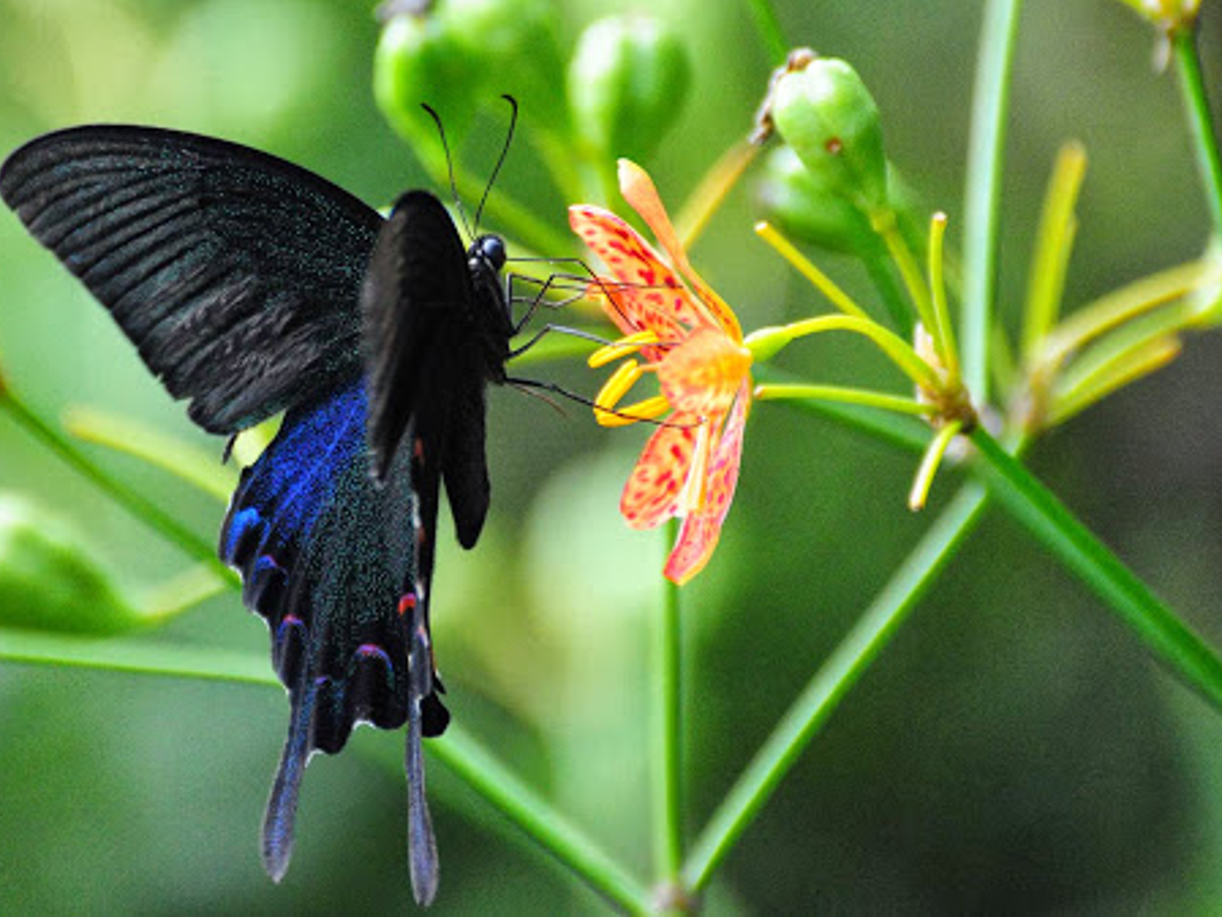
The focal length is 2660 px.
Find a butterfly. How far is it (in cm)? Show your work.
Position in the image: (341, 393)
Opposite edges: (183, 131), (434, 893)
Span in pixels = √((434 − 183)² + (893 − 131)²) = 802 px
Actual span ≈ 10.0 cm
Distance = focal length × actual span / span in pixels = 2660 × 10.0 / 802 = 33.2 cm
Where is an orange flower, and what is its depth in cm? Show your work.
Position in the image: (684, 374)
Opposite edges: (624, 161), (706, 564)
Span in pixels = √((706 − 624)² + (564 − 161)²) = 411 px
Actual span ≈ 4.7 cm
Distance = focal length × actual span / span in pixels = 2660 × 4.7 / 411 = 30.4 cm
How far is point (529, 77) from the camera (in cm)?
35.1
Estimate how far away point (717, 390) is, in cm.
29.7
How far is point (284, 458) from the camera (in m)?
0.338
